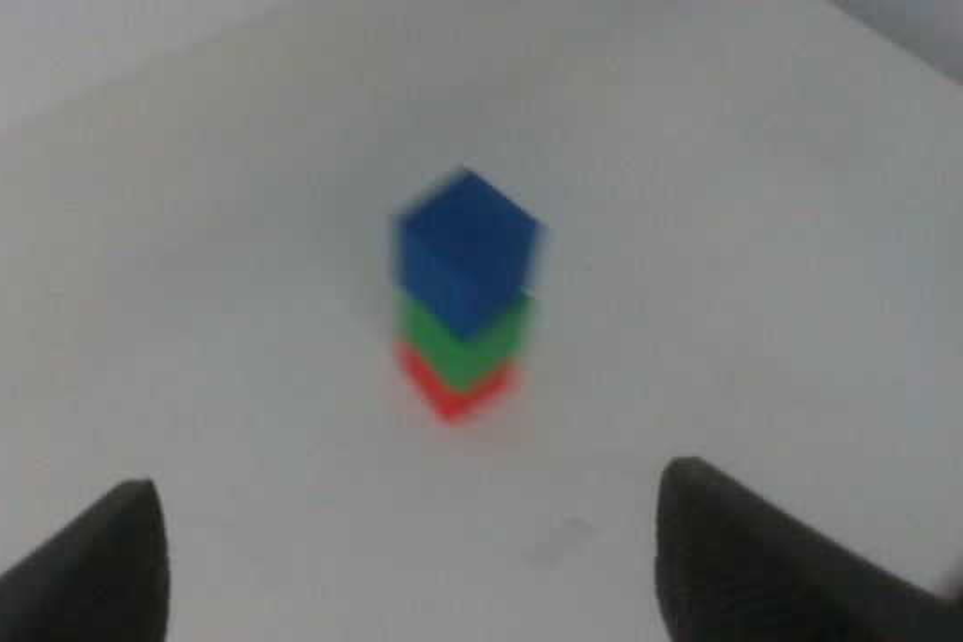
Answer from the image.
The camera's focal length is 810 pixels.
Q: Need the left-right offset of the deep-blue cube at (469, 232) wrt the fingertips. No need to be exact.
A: Right: 0.03 metres
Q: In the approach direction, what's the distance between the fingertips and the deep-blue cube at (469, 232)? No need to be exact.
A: Approx. 0.25 metres
